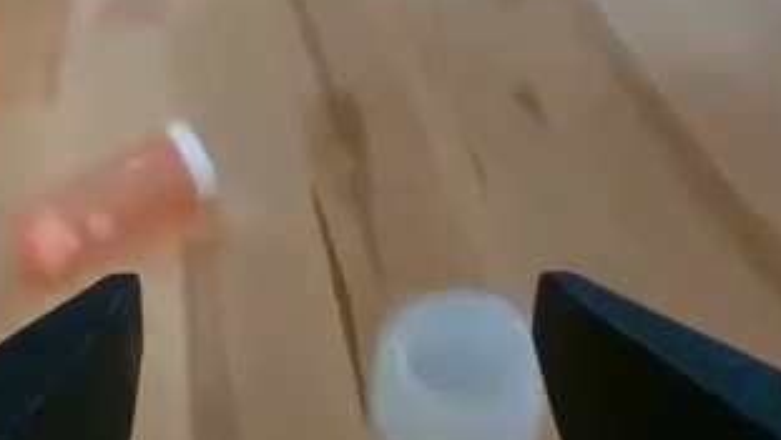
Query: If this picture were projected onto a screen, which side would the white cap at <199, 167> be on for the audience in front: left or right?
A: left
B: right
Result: A
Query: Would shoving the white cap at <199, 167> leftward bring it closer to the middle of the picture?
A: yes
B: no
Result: B
